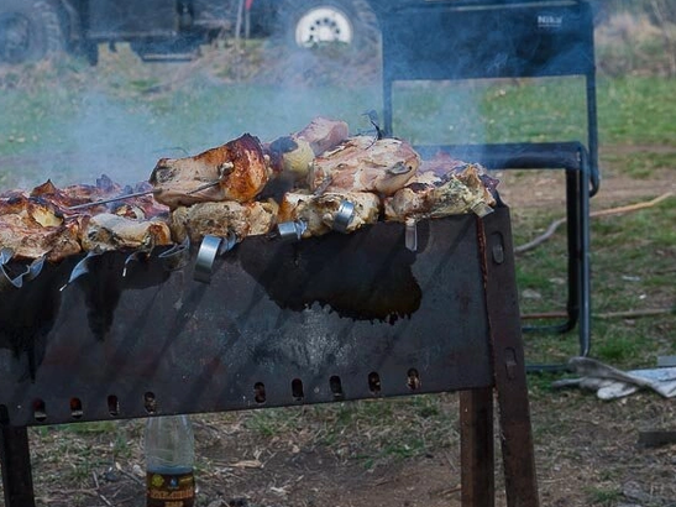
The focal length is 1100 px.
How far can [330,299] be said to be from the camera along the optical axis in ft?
6.08

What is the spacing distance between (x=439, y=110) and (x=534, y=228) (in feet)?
13.3

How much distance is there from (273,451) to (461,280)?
2050 mm

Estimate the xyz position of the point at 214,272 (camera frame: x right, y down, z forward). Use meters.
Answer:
(-0.20, 0.03, 1.82)

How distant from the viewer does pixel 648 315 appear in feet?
16.8

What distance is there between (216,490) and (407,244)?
185 centimetres

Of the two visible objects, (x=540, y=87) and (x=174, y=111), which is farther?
(x=540, y=87)

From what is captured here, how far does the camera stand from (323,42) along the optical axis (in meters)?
13.9

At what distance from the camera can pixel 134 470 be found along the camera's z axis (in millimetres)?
3625

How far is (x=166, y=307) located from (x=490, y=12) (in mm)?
3101

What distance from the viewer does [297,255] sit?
1.84m

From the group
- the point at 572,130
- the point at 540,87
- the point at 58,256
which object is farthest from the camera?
the point at 540,87

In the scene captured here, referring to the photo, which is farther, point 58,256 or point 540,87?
point 540,87

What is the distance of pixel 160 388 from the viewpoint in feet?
5.99

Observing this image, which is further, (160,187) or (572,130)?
(572,130)

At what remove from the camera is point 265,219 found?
1.88 m

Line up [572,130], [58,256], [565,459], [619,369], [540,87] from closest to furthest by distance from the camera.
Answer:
[58,256] < [565,459] < [619,369] < [572,130] < [540,87]

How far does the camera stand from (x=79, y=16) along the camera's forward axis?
14384 mm

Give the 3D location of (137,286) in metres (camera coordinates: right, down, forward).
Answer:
(-0.33, 0.05, 1.79)

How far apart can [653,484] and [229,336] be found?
6.68 feet

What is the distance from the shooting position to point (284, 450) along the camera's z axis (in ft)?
12.5

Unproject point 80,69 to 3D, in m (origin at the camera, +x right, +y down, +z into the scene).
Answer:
(-3.26, -2.33, 13.63)

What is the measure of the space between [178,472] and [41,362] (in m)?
1.04
